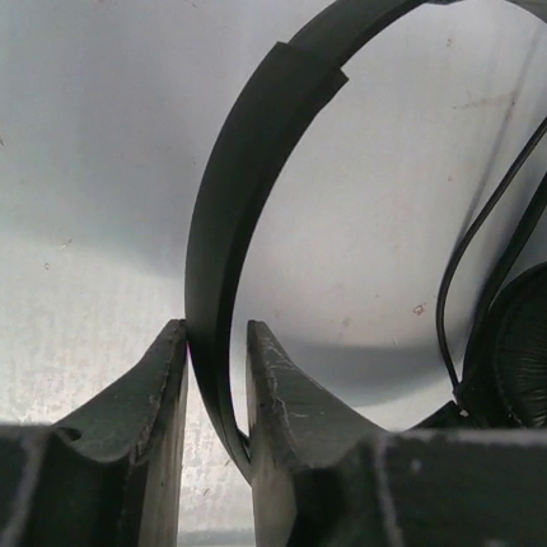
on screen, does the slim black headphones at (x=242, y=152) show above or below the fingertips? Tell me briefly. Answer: In the 2D image, the slim black headphones at (x=242, y=152) is above the fingertips.
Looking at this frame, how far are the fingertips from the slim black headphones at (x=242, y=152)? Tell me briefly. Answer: My estimate: 60 mm.
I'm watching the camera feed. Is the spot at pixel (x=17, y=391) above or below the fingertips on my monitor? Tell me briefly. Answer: The spot at pixel (x=17, y=391) appears below the fingertips in the picture.
